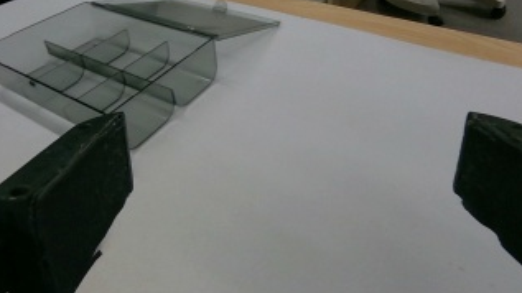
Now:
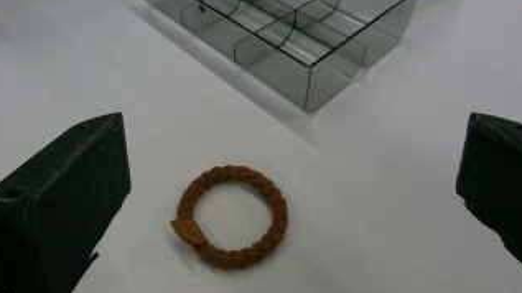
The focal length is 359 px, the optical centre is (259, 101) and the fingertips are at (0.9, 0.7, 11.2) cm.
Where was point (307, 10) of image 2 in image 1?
[134, 69]
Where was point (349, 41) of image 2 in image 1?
[150, 87]
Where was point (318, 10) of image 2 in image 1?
[148, 67]
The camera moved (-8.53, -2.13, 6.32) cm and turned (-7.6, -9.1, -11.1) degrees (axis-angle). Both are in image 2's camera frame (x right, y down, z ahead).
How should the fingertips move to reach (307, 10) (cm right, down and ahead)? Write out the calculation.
Match in image 1: (134, 69)
Lens distortion: small
Without the rotation = (134, 69) rotated by (7.6, 9.1, 11.1) degrees = (205, 5)
Parallax in x = 205 - 307 = -102 px
Pixels from centre = 205 - 259 = -54 px
Depth = (focal length * move right - pixels from centre * move ahead) / parallax = (359 * (-8.53) - (-54) * 6.32) / (-102) = (-3062.27 - (-341.28)) / (-102) = -2720.99 / (-102) = 26.7 cm
Right of the camera = (x - centre x) * depth / focal length = (307 - 259) * 26.7 / 359 = 3.6 cm
Down from the camera = (y - centre y) * depth / focal length = (10 - 101) * 26.7 / 359 = -6.8 cm
From the fingertips = (right, down, depth) - fingertips = (3.6, -6.8, 26.7) - (0.9, 0.7, 11.2) = (2.7, -7.5, 15.5) cm
Would the fingertips close on that exact spot? no
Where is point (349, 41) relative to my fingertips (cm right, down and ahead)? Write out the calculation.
Match in image 1: (150, 87)
Lens distortion: small
Without the rotation = (150, 87) rotated by (7.6, 9.1, 11.1) degrees = (217, 25)
Parallax in x = 217 - 349 = -132 px
Pixels from centre = 217 - 259 = -42 px
Depth = (focal length * move right - pixels from centre * move ahead) / parallax = (359 * (-8.53) - (-42) * 6.32) / (-132) = (-3062.27 - (-265.44)) / (-132) = -2796.83 / (-132) = 21.2 cm
Right of the camera = (x - centre x) * depth / focal length = (349 - 259) * 21.2 / 359 = 5.3 cm
Down from the camera = (y - centre y) * depth / focal length = (41 - 101) * 21.2 / 359 = -3.5 cm
From the fingertips = (right, down, depth) - fingertips = (5.3, -3.5, 21.2) - (0.9, 0.7, 11.2) = (4.4, -4.2, 10.0) cm
Would the fingertips close on that exact spot? no
